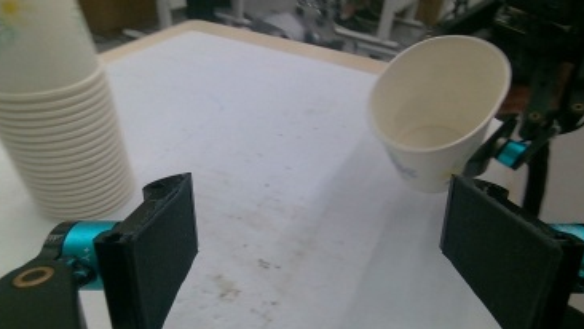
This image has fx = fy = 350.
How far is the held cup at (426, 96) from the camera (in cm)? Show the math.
Real span ~ 7.8 cm
Edges: (388, 67), (484, 139)
Span in pixels = sqrt((484 - 388)**2 + (139 - 67)**2) = 120 px
Depth = focal length * real span / span in pixels = 350 * 7.8 / 120 = 22.8 cm
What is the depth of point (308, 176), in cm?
31.6
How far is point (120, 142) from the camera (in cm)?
25.4
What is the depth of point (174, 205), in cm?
8.8
